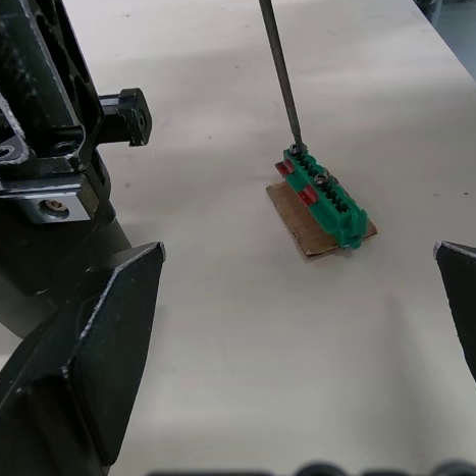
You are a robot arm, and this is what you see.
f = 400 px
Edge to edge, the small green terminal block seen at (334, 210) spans 14 millimeters.
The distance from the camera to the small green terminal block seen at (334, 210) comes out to 133 millimeters.
